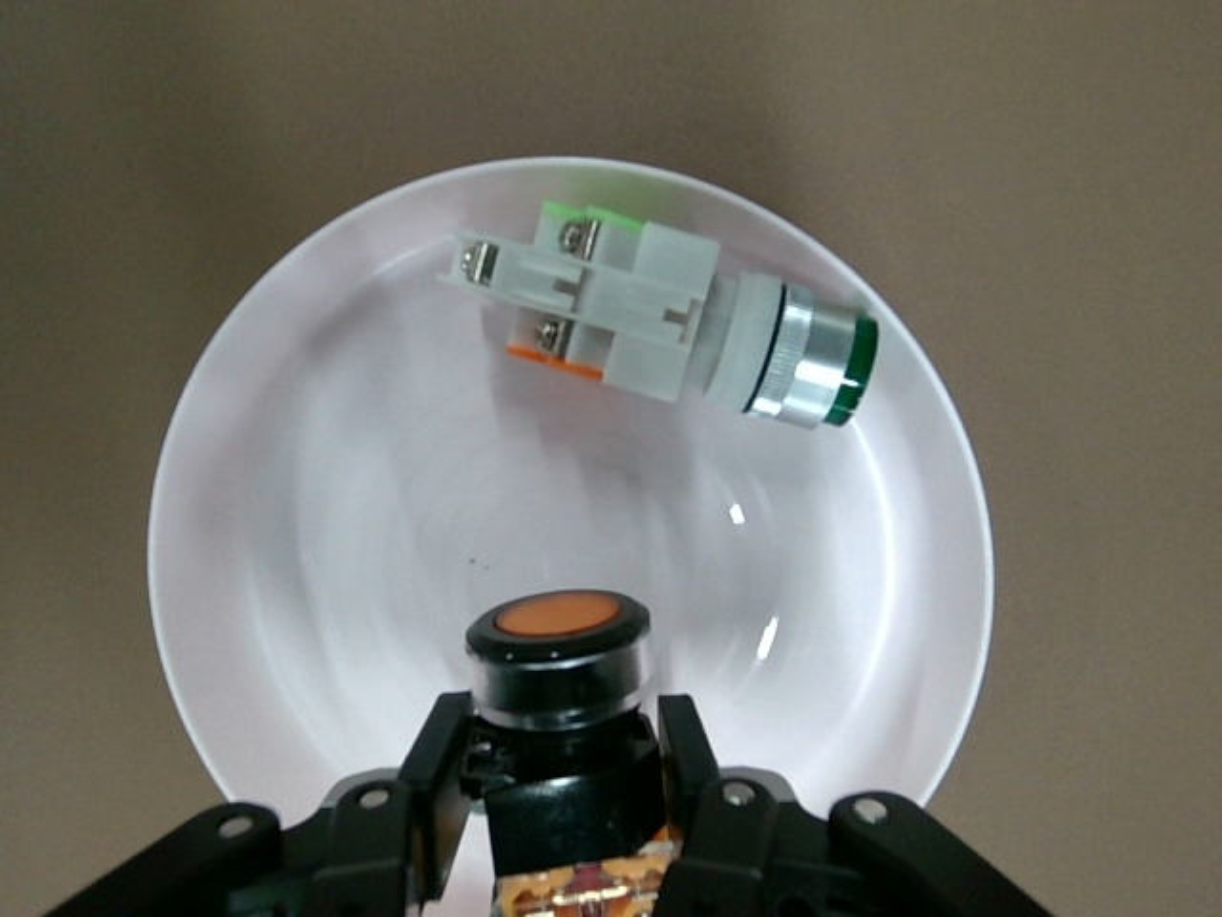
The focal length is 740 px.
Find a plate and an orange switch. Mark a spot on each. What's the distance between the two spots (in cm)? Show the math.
Plate: pixel (289, 497), depth ≈ 17.6 cm
Orange switch: pixel (560, 671), depth ≈ 12.6 cm
Difference in the image plane ≈ 7.4 cm
Depth difference = 17.6 - 12.6 = 5.0 cm
Straight-line distance = √(difference in the image plane² + depth difference²) = √(7.4² + 5.0²) = 8.9 cm
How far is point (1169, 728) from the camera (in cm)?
17.4
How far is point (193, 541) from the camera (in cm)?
17.0
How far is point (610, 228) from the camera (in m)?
0.130
